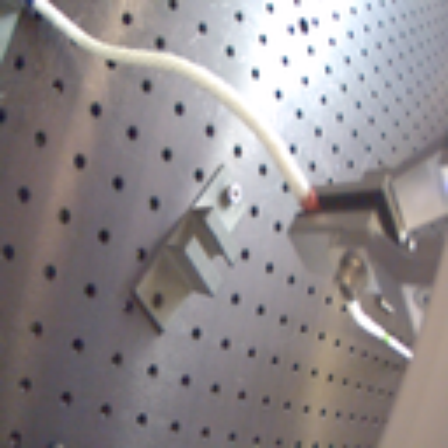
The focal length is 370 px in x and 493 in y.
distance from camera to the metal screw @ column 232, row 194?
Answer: 245 mm
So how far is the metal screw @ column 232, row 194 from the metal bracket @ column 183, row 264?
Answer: 53 mm
